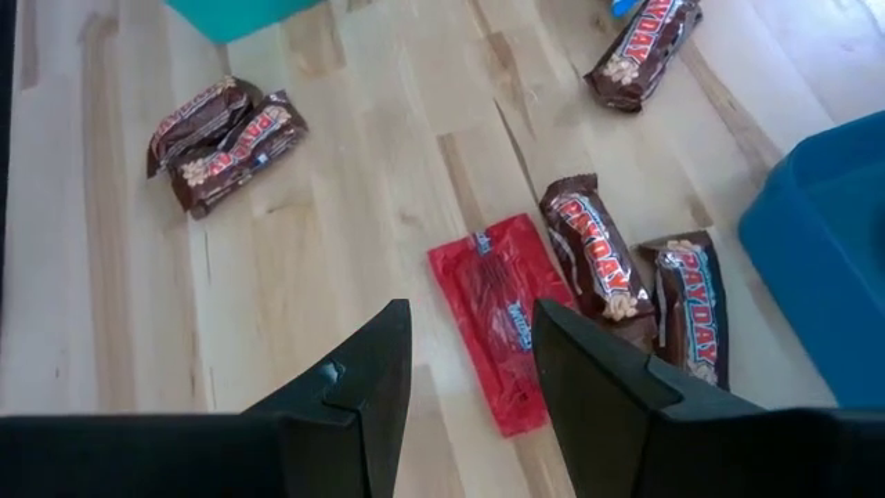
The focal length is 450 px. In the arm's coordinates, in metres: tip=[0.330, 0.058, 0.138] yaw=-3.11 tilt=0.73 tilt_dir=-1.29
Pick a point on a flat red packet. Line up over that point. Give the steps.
Flat red packet: pixel (494, 318)
Where the gripper would land: (517, 367)
Error right in the image ≈ -0.011 m
Error up in the image ≈ 0.026 m
Image right, in the arm's axes = (cos(yaw), sin(yaw)) = (cos(-3.11), sin(-3.11)) = (-1.000, -0.032)
Image up, in the arm's axes = (-sin(yaw), cos(yaw)) = (0.032, -1.000)
Move = error right × image right + error up × image up = -0.011 × (-1.000, -0.032) + 0.026 × (0.032, -1.000) = (0.012, -0.026) m
Target = tip + move = (0.330, 0.058) + (0.012, -0.026) = (0.342, 0.032) m
Distance to move = √(0.012² + (-0.026)²) = 0.029 m
Lined up already (within 0.02 m)? 0.029 ≥ 0.02, so no
